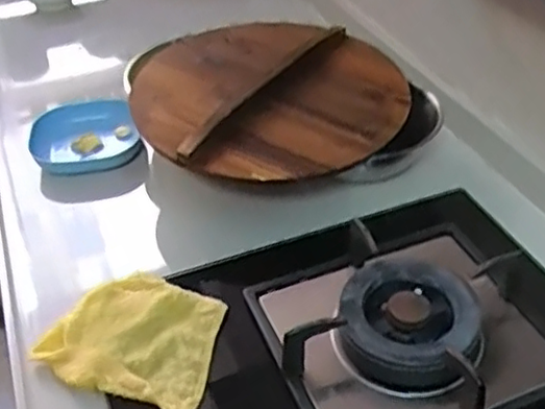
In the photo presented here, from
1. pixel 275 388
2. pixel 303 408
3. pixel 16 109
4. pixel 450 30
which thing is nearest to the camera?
pixel 303 408

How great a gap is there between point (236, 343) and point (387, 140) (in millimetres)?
875

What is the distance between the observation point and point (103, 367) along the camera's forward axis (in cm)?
62.6

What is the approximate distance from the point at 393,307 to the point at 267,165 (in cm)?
21.5

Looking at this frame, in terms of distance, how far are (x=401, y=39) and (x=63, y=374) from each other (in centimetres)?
64.1

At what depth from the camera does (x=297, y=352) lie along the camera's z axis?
1.960 ft

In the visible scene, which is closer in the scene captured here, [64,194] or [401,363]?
[401,363]

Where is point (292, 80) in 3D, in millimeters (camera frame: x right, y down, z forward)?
(25, -155, 863)

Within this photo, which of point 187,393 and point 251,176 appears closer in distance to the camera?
point 187,393

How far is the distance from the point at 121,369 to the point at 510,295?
0.37 m

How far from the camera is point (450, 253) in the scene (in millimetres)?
739

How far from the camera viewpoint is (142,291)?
0.68 m

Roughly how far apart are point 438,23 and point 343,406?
0.53m

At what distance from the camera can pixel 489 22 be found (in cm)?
82.6

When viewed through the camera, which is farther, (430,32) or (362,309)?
(430,32)

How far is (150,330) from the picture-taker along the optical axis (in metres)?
0.67

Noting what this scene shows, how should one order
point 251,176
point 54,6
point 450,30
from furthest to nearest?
point 54,6
point 450,30
point 251,176

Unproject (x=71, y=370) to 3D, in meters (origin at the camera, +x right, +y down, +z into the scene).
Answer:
(-0.181, 0.150, 0.632)

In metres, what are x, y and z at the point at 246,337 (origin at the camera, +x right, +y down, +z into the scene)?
(-0.057, 0.293, 1.532)

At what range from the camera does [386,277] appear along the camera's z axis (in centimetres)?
65.6

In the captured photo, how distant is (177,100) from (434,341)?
434 mm

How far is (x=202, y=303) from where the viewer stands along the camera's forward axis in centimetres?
68.6

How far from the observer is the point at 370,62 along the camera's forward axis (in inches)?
34.82
